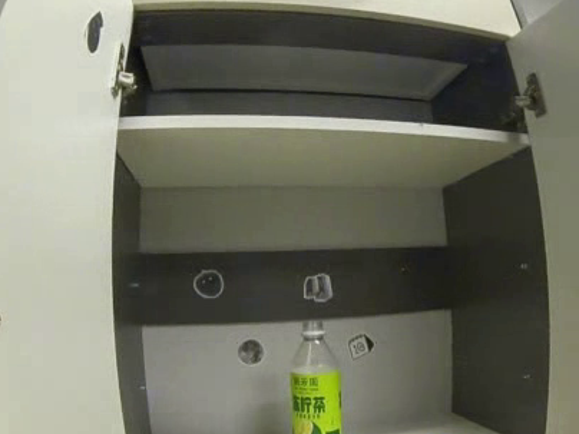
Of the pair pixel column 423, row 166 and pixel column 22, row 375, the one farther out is pixel column 423, row 166.
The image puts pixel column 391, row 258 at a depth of 28.6 inches.
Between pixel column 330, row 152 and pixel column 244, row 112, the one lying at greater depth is pixel column 244, row 112.
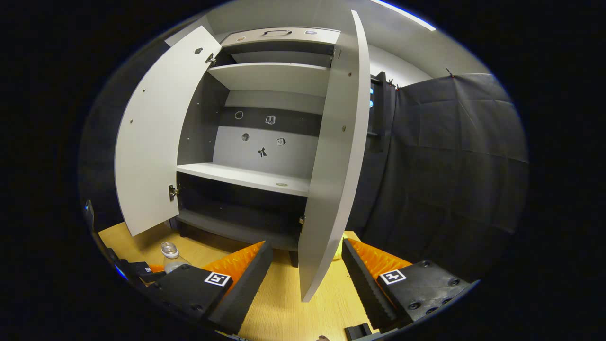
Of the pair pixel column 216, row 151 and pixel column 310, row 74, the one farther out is pixel column 216, row 151.
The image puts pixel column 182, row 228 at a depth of 20.3 inches.
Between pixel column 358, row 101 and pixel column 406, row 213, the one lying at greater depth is pixel column 406, row 213.
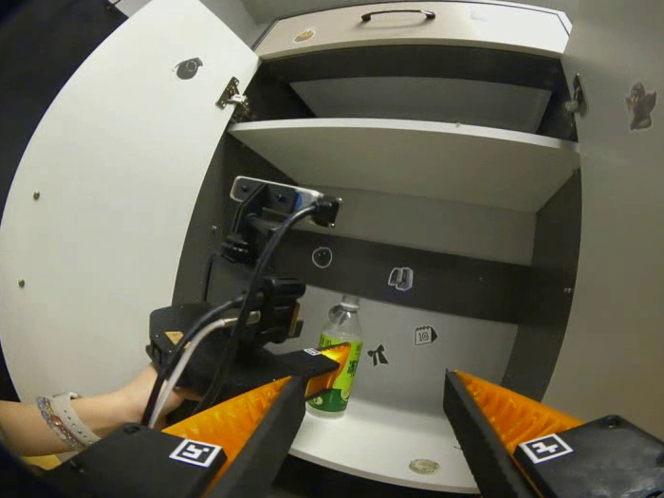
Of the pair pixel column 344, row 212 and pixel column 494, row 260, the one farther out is pixel column 344, row 212.
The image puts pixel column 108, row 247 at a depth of 10.8 inches.
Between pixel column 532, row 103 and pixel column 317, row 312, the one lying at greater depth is pixel column 317, row 312.
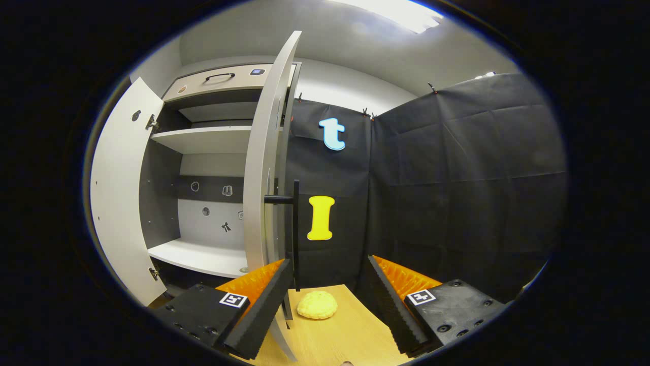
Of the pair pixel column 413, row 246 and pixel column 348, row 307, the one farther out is pixel column 413, row 246.
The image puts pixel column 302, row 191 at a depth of 39.0 inches.
